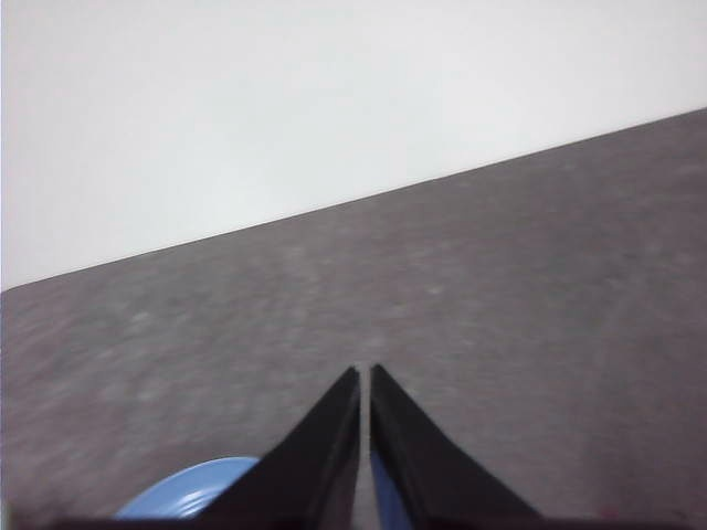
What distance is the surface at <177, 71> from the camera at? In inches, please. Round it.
27 in
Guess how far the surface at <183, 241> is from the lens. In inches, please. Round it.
33 in
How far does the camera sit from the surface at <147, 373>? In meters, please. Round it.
0.56 m
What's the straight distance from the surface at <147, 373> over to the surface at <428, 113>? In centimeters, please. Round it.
49 cm
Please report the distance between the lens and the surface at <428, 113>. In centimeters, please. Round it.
70 cm
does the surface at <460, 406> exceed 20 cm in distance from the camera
yes
